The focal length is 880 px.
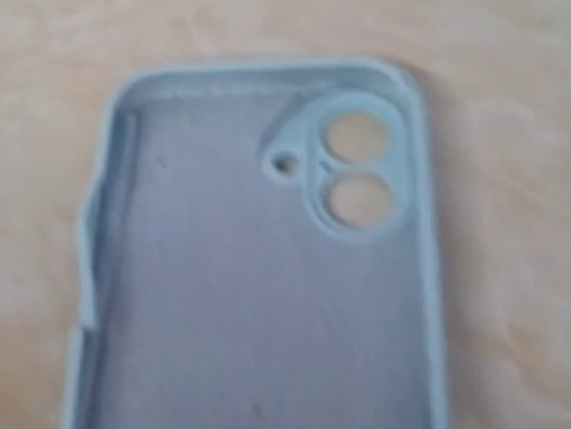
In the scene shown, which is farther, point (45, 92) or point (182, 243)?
point (45, 92)

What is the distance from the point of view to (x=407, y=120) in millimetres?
214

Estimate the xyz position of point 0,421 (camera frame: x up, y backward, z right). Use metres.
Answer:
(-0.044, -0.180, -0.061)

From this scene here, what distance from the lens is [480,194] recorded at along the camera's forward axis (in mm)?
203

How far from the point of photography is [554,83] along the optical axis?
0.219 m

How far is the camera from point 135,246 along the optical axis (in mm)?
199

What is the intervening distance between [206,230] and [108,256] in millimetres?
23

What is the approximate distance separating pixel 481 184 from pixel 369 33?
0.052 metres

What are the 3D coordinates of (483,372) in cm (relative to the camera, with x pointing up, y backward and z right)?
(-3.3, -18.2, 4.2)

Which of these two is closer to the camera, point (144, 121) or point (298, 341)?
point (298, 341)

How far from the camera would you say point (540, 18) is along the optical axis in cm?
23.0

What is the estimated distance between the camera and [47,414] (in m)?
0.180

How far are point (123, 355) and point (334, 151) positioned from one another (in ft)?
0.227

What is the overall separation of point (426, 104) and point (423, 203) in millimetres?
28

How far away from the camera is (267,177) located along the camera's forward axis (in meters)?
0.207

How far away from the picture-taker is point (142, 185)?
8.16 inches

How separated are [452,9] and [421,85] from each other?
0.027 meters

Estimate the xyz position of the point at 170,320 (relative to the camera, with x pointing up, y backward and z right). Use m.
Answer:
(-0.023, -0.190, -0.025)

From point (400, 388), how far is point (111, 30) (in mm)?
122

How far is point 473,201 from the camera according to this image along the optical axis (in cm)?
20.3
